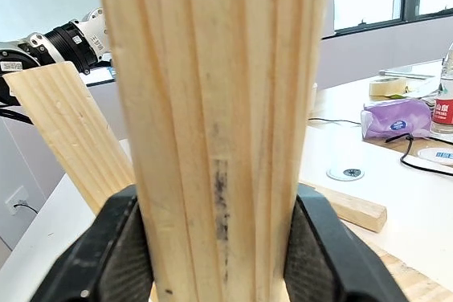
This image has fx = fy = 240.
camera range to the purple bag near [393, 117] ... 52.7 centimetres
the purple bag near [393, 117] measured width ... 8.0 centimetres
